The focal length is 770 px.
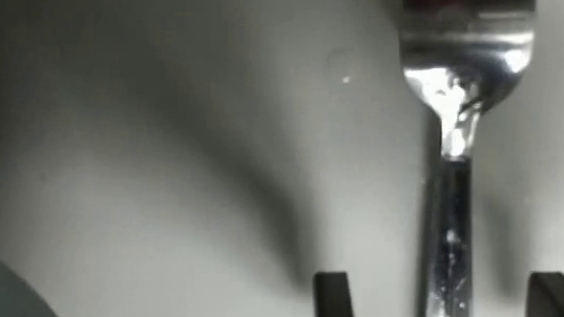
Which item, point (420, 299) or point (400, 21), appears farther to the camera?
point (420, 299)

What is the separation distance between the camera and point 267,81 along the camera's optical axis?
171mm

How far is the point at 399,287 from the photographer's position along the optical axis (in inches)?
6.91

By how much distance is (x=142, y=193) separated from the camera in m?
0.175

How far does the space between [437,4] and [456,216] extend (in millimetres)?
47

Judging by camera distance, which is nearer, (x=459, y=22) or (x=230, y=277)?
(x=459, y=22)

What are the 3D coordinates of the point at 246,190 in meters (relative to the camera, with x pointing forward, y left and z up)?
(0.174, 0.008, -0.007)

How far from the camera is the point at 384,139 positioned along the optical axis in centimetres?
17.1

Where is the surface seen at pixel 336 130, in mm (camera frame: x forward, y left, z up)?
(171, -12, 6)

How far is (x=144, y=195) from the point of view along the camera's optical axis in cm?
17.6

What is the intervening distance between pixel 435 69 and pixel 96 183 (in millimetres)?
79

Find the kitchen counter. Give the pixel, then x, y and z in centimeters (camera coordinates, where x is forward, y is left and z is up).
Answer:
(96, 147), at (17.5, 4.2, 0.2)

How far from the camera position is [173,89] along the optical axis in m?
0.172

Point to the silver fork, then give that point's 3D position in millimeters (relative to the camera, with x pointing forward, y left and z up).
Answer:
(455,168), at (168, -38, -2)

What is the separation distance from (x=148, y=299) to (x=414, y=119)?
0.074m

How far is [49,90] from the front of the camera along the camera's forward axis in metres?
0.173

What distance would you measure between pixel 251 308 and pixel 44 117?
0.063 m

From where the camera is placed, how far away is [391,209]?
0.173m
